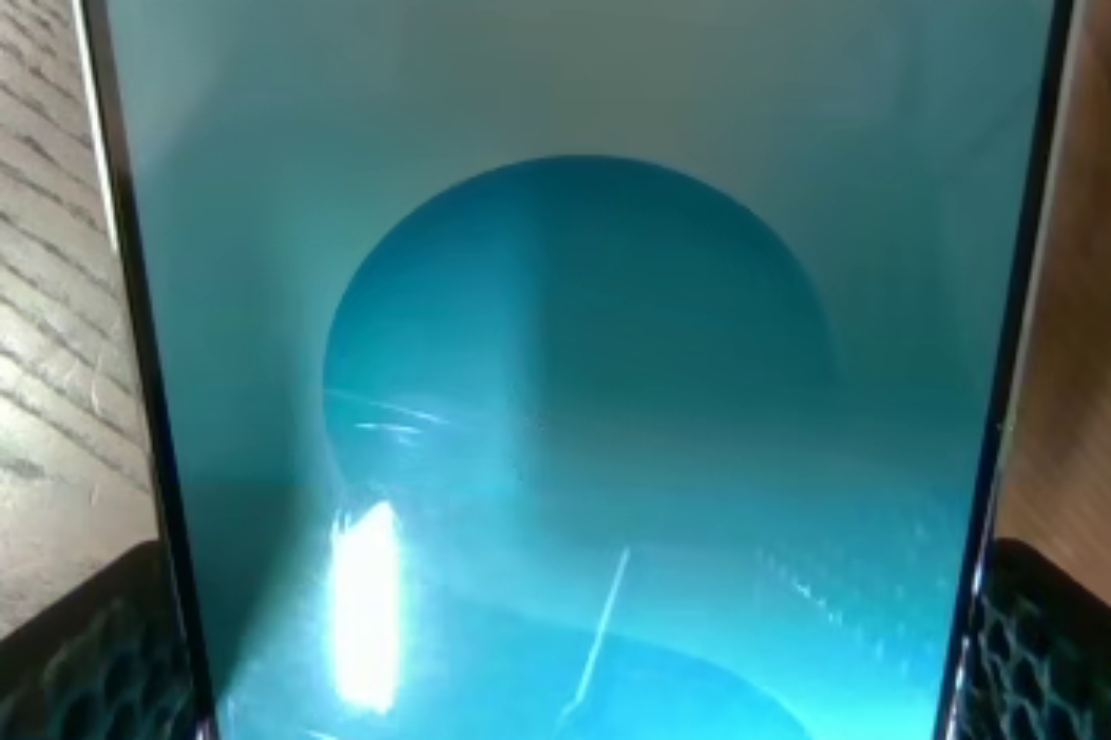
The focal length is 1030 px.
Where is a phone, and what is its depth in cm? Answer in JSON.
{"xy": [574, 42], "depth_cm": 6.8}
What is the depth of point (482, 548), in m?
0.085
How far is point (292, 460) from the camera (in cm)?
8.2
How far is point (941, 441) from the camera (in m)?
0.081
